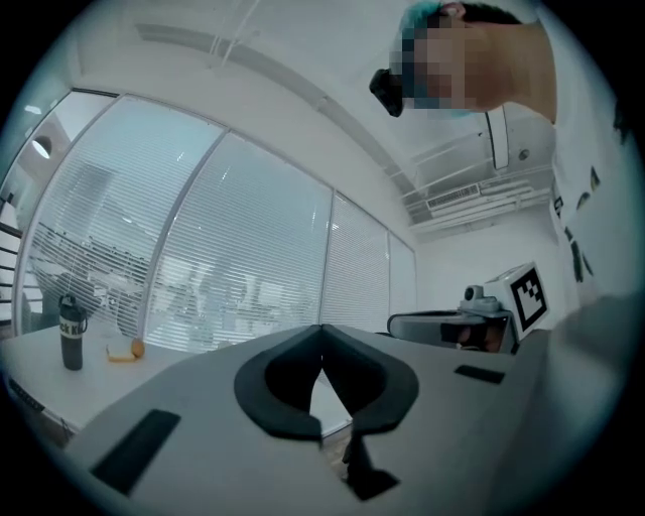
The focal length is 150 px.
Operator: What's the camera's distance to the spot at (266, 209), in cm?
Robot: 104.7
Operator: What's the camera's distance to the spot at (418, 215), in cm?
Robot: 310.2
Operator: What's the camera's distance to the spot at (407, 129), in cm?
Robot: 170.4
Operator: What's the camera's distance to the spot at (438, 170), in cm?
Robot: 217.1
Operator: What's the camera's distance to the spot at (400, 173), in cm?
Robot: 254.0
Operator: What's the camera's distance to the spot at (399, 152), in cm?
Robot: 208.7
